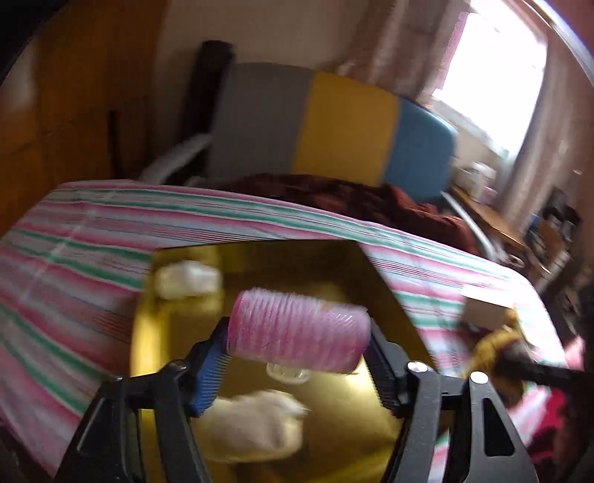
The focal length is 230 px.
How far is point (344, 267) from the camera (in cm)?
33.1
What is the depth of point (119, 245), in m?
0.281
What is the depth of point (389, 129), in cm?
79.6
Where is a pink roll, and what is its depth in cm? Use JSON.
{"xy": [285, 329], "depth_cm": 8.6}
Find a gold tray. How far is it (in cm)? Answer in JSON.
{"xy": [349, 435], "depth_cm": 16.9}
